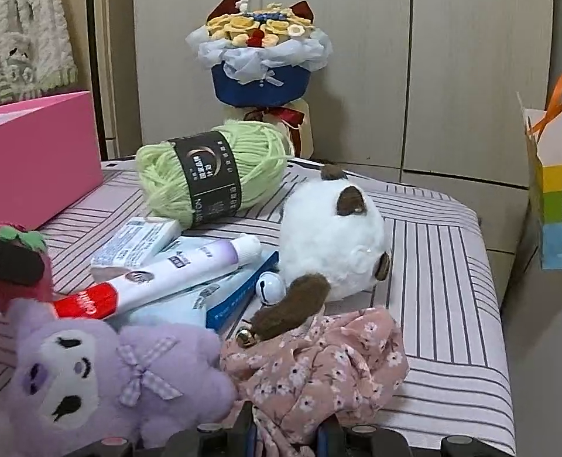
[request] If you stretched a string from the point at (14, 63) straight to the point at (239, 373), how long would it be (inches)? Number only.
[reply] 50.1
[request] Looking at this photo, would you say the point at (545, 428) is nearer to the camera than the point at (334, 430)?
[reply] No
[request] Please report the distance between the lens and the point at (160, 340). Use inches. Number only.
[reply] 6.4
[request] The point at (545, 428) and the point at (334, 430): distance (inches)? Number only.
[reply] 30.8
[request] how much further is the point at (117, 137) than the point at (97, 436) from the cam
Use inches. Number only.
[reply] 47.0
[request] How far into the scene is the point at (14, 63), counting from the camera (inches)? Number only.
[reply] 40.3
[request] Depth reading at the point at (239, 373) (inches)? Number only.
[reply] 5.9
